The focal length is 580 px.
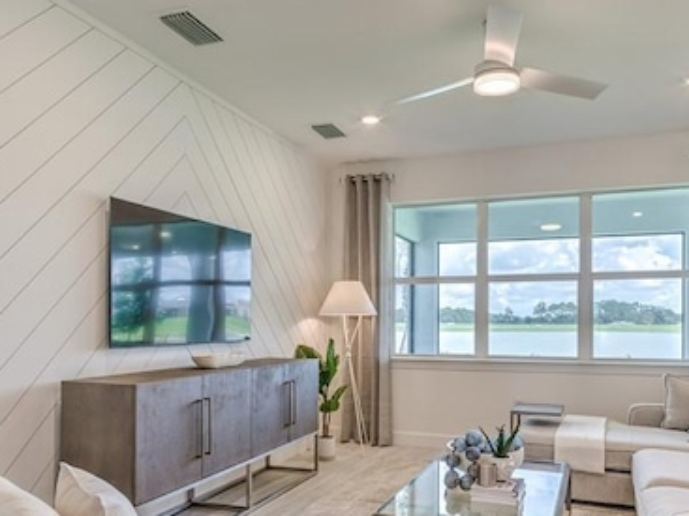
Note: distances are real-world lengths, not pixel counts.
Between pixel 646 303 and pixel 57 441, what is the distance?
4572mm

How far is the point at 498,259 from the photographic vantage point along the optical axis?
5.47 meters

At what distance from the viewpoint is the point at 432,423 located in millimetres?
5374

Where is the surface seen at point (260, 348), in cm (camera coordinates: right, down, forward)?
(-67, 73, 462)

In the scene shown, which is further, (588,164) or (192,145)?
(588,164)

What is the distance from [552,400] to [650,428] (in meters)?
1.04

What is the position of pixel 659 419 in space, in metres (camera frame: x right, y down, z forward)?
(2.35, 1.20, 4.13)

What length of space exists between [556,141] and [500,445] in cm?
323

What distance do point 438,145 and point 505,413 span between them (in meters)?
2.50

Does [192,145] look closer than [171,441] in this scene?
No

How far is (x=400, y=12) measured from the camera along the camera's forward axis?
3045 millimetres

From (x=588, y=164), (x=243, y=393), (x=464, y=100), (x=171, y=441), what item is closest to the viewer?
(x=171, y=441)

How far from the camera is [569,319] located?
5.15 m

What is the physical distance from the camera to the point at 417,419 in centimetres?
542

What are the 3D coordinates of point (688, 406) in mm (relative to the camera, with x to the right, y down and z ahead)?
(2467, 1067, 3991)

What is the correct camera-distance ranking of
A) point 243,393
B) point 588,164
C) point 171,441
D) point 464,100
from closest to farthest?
point 171,441
point 243,393
point 464,100
point 588,164

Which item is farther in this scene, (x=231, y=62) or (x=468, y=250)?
(x=468, y=250)

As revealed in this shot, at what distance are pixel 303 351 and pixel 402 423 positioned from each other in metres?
1.38

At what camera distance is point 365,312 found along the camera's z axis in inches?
198

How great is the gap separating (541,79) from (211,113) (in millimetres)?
2221

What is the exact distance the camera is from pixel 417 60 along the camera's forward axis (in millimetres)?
3587

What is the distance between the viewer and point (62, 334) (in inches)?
114

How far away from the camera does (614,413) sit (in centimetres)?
478
